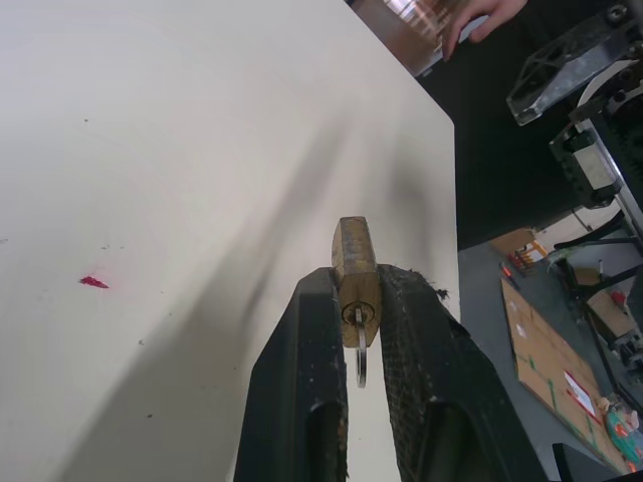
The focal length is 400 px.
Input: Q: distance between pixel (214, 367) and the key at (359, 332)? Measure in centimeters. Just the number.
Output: 6.5
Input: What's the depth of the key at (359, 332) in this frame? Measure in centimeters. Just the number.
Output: 9.6
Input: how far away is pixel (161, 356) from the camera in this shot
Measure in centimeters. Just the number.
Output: 12.6
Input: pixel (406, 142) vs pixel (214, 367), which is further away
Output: pixel (406, 142)
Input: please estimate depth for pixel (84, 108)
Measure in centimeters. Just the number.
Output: 15.4
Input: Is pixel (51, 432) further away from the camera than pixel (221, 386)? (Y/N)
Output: N
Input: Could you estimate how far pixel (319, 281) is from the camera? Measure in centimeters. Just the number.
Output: 8.8
